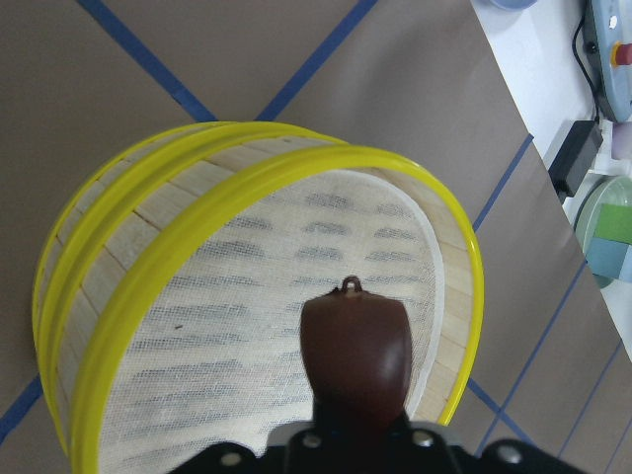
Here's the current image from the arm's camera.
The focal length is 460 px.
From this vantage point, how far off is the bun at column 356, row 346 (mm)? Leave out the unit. 136
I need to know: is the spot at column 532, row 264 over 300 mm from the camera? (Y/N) Y
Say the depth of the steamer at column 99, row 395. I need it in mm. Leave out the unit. 158
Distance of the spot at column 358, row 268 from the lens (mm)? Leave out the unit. 252
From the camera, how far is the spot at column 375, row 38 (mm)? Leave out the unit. 339
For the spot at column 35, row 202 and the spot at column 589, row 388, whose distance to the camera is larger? spot at column 589, row 388
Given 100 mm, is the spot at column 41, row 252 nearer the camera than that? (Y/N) N
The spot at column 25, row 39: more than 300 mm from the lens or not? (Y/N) N
